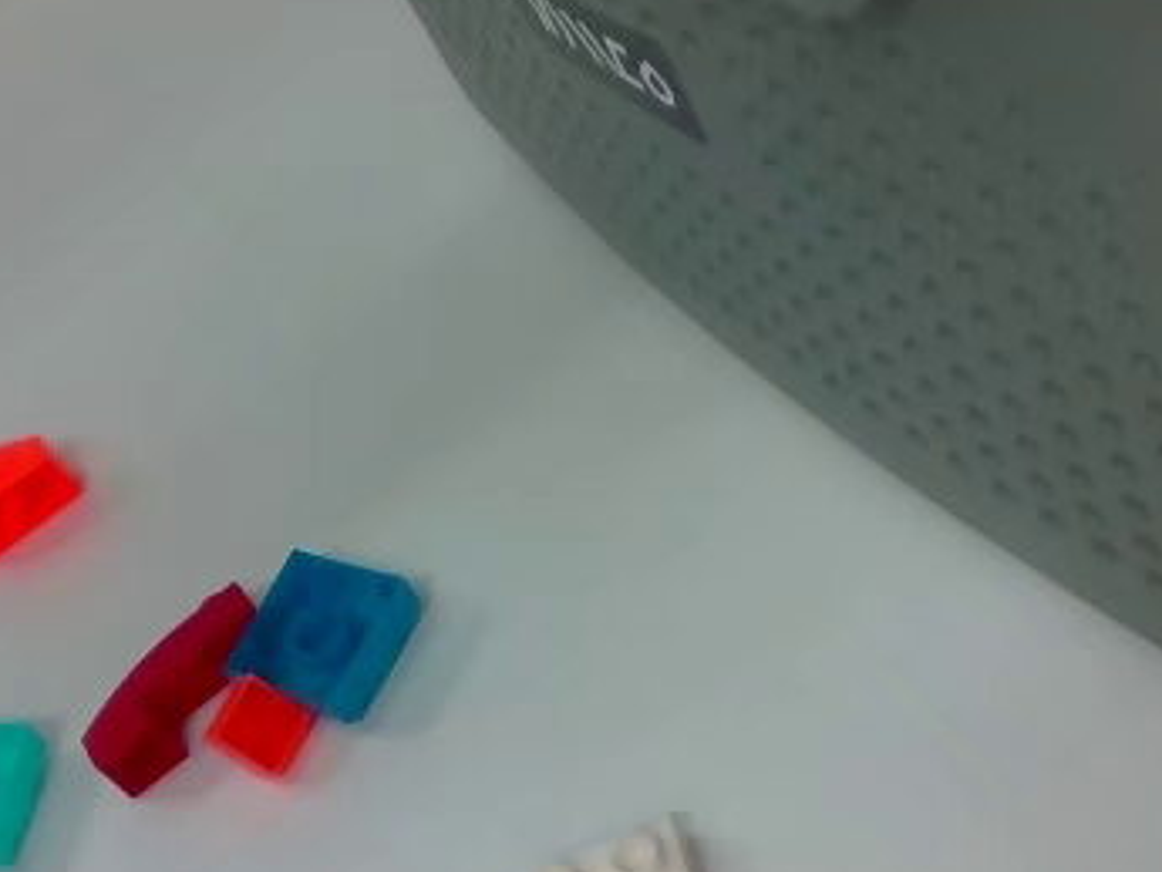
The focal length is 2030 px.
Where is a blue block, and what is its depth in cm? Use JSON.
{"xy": [335, 624], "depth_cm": 43.1}
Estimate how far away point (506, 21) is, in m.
0.387
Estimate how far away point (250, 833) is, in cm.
42.4
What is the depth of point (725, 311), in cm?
40.1
